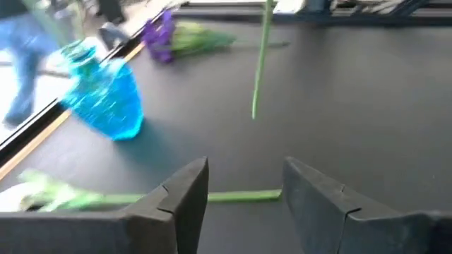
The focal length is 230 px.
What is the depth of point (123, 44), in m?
0.499
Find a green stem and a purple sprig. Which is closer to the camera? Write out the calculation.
Green stem: pixel (256, 85), depth ≈ 34.5 cm
Purple sprig: pixel (159, 29), depth ≈ 47.1 cm
Comparison: 34.5 < 47.1
Closer: green stem
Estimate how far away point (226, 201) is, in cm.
24.1
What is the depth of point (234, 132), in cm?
30.3
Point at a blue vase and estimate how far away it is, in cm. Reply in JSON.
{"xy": [102, 99], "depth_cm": 26.7}
